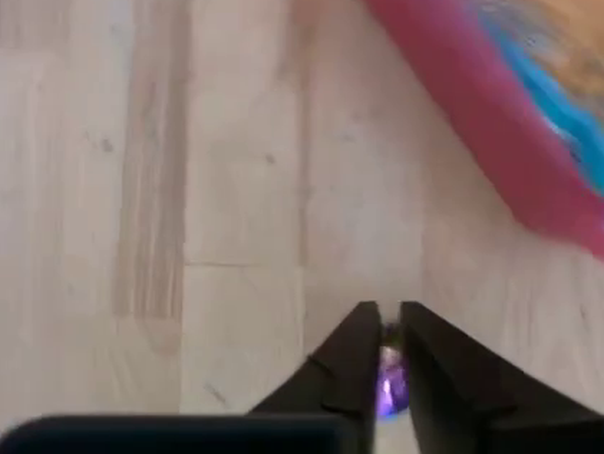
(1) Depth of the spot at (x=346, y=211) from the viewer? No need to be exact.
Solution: Estimated at 0.18 meters.
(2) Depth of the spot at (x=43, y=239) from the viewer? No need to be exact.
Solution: Estimated at 0.18 meters.
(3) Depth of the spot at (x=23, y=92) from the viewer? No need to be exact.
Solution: Estimated at 0.18 meters.
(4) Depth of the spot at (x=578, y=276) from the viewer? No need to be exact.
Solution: Estimated at 0.18 meters.
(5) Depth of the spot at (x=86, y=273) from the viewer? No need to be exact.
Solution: Estimated at 0.18 meters.
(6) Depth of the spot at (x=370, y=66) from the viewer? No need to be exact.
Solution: Estimated at 0.18 meters.
